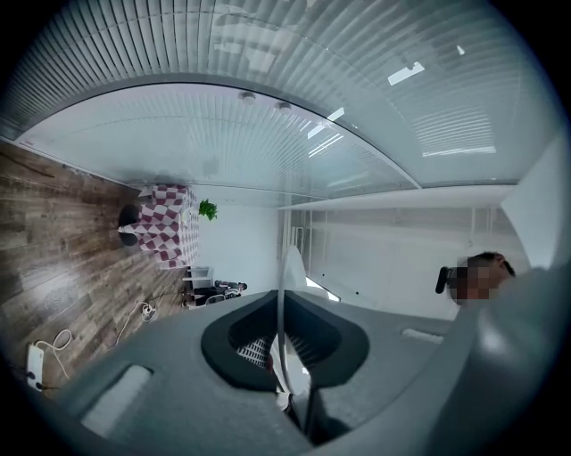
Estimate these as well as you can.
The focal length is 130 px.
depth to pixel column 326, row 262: 3.34 m.
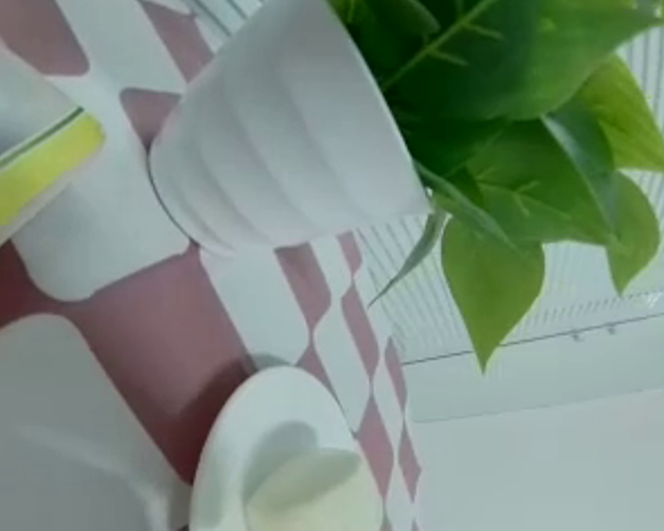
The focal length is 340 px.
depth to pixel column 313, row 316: 0.25 m.
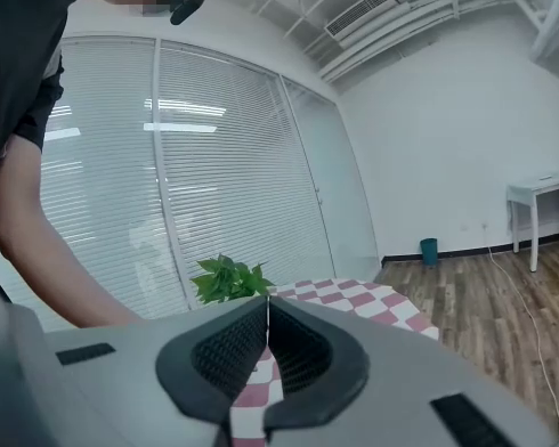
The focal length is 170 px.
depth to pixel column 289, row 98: 1.38 m.
